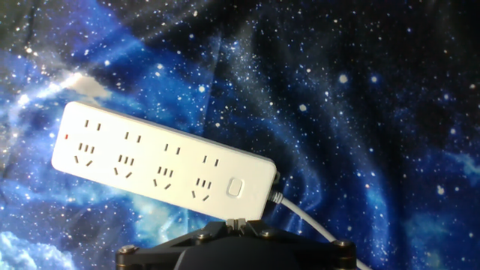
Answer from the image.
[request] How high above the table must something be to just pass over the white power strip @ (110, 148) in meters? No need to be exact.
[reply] 0.03 m
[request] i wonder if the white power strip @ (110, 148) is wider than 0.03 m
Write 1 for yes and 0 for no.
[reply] 1
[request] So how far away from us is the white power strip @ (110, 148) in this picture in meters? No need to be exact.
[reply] 0.35 m
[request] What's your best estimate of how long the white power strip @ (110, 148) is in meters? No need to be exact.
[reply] 0.23 m
